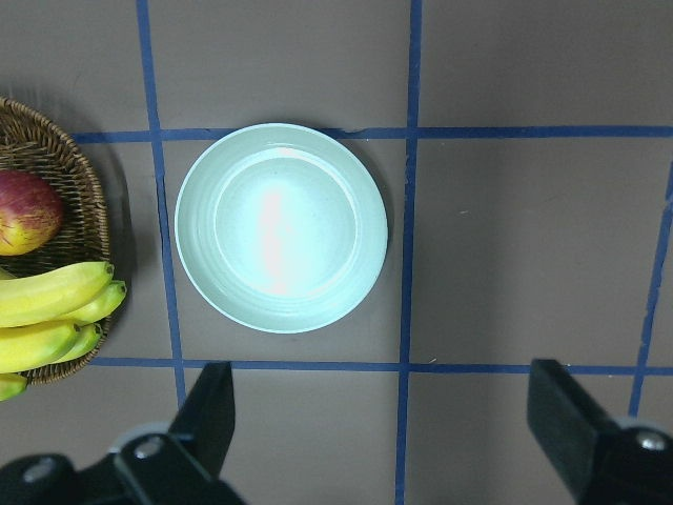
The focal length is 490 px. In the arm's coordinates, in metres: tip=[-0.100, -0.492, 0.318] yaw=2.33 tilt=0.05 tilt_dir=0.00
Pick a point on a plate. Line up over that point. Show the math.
Plate: at (281, 226)
Spot straight below the gripper: (375, 214)
Gap right in the picture ≈ -0.089 m
Gap up in the picture ≈ -0.013 m
Picture right, in the arm's axes = (cos(yaw), sin(yaw)) = (cos(2.33), sin(2.33)) = (-0.688, 0.725)
Picture up, in the arm's axes = (-sin(yaw), cos(yaw)) = (-0.725, -0.688)
Move = gap right × picture right + gap up × picture up = -0.089 × (-0.688, 0.725) + (-0.013) × (-0.725, -0.688) = (0.071, -0.056) m
Target = tip + move = (-0.100, -0.492) + (0.071, -0.056) = (-0.029, -0.548) m
Distance to move = √(0.071² + (-0.056)²) = 0.090 m
Lined up before the move (within 0.02 m)? 0.090 ≥ 0.02, so no
